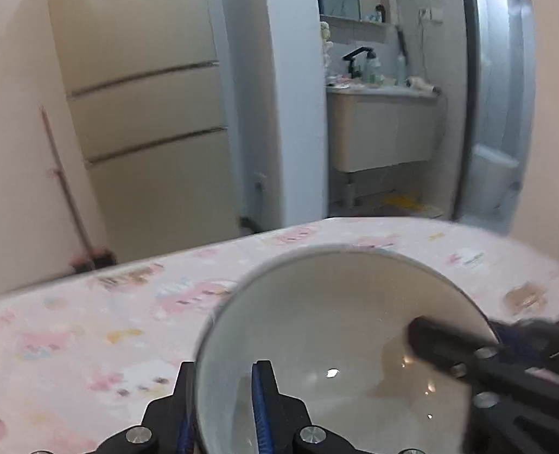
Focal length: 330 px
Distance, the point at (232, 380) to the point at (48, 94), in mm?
1586 millimetres.
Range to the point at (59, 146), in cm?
109.6 centimetres.
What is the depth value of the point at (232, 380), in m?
0.105 metres.
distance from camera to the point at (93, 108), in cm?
91.1 centimetres.
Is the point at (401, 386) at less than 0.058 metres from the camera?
Nope.
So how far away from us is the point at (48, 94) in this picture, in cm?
114.8 centimetres.
